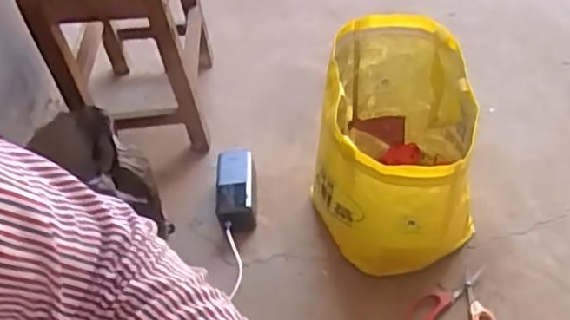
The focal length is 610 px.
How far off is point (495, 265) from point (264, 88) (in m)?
0.624

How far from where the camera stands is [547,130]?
39.80 inches

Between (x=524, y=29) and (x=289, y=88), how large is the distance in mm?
472

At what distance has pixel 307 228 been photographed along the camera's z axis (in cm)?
95.0

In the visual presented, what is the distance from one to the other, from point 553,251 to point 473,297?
15.4cm

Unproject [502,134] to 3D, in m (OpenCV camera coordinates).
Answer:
(0.385, -0.046, 1.051)

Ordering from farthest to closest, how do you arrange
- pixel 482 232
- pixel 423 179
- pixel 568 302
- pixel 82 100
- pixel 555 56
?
pixel 555 56 → pixel 82 100 → pixel 482 232 → pixel 568 302 → pixel 423 179

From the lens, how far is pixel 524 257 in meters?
0.859

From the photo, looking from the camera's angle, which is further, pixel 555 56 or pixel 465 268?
pixel 555 56

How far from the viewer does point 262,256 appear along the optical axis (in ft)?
3.133

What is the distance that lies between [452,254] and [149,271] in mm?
630

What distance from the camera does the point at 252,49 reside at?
1.471 metres

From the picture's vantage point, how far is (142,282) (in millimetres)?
318

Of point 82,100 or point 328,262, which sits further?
point 82,100

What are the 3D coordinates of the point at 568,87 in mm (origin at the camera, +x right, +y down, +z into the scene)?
(513, -135, 1065)

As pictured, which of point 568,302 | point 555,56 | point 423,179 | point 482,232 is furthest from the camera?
point 555,56

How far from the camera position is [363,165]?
2.330 ft

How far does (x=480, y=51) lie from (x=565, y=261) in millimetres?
534

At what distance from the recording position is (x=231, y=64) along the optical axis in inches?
56.29

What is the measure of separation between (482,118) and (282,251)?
447 mm

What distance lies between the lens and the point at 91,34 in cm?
119.8

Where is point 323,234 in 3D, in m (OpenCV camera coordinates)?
(0.059, 0.112, 0.919)

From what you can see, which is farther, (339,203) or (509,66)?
(509,66)
